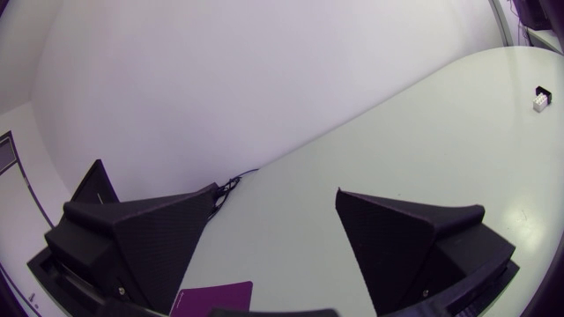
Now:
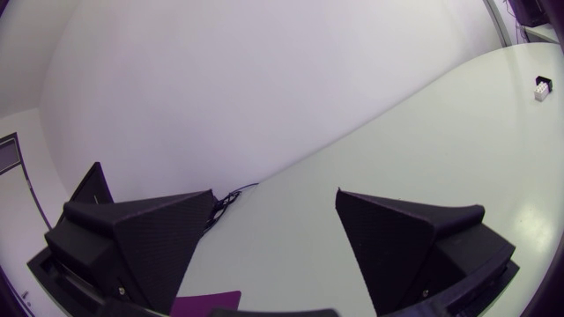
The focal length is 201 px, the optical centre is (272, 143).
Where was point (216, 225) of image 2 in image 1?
[218, 213]
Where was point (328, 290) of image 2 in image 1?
[331, 280]
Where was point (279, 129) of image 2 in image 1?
[278, 116]
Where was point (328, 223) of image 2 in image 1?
[329, 215]
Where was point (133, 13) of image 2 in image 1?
[125, 1]
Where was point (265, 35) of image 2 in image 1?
[264, 23]
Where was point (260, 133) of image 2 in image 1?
[258, 121]
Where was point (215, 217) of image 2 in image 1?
[217, 205]
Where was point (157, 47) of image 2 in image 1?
[151, 34]
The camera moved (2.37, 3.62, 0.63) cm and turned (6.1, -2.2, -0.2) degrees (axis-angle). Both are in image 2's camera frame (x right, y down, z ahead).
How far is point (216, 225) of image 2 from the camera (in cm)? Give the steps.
Same point in image 1: (218, 213)
Lens distortion: too large to triangulate
Depth by eye: about 67.2 cm
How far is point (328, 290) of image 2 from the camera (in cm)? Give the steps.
Same point in image 1: (331, 280)
Lens distortion: too large to triangulate
Depth by eye: about 22.2 cm
